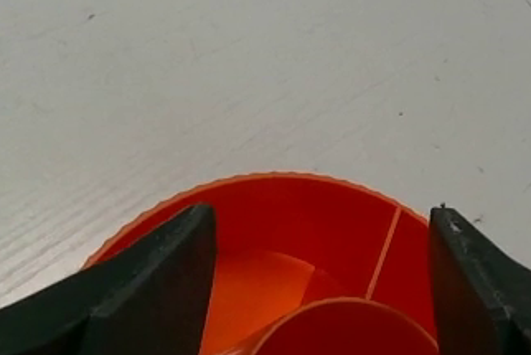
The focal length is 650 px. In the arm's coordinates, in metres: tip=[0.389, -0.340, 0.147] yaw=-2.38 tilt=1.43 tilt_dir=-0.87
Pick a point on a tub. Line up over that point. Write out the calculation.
Tub: pixel (322, 208)
Where the gripper would land: (189, 344)
Gap right in the picture ≈ 0.020 m
Gap up in the picture ≈ 0.027 m
Picture right, in the arm's axes = (cos(yaw), sin(yaw)) = (cos(-2.38), sin(-2.38)) = (-0.724, -0.690)
Picture up, in the arm's axes = (-sin(yaw), cos(yaw)) = (0.690, -0.724)
Move = gap right × picture right + gap up × picture up = 0.020 × (-0.724, -0.690) + 0.027 × (0.690, -0.724) = (0.004, -0.033) m
New position = tip + move = (0.389, -0.340) + (0.004, -0.033) = (0.393, -0.373) m
Length of the move = √(0.004² + (-0.033)²) = 0.033 m
Lined up before moving (within 0.02 m)? 0.033 ≥ 0.02, so no
